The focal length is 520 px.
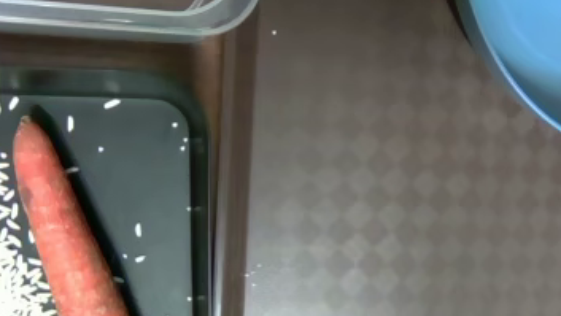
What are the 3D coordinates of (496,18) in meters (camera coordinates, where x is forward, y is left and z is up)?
(0.255, -0.111, 0.072)

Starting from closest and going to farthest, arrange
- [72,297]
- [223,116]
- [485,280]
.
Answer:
[72,297], [223,116], [485,280]

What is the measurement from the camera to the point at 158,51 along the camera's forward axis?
0.246m

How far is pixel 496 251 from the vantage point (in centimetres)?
26.9

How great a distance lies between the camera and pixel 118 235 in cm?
24.9

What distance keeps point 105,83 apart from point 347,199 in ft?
0.404

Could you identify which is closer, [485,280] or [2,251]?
[2,251]

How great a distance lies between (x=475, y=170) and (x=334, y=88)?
0.289ft

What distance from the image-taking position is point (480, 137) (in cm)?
26.3

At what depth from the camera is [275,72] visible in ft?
0.821

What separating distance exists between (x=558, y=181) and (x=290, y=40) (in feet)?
0.546

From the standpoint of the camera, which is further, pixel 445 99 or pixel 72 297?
pixel 445 99

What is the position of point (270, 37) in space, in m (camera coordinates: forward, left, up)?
(0.249, 0.003, 0.056)

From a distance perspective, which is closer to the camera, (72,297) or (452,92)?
(72,297)

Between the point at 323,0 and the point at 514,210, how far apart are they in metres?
0.150

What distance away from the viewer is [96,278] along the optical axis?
9.10 inches

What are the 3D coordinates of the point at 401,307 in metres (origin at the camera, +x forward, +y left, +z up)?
(0.266, -0.065, -0.080)

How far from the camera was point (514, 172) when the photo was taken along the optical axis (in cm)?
26.7

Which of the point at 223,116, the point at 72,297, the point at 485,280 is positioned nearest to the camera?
the point at 72,297

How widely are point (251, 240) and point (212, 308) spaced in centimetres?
3.8

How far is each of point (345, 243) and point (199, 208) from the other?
74 mm

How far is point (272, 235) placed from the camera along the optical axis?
0.839 feet

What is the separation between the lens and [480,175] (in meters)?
0.265
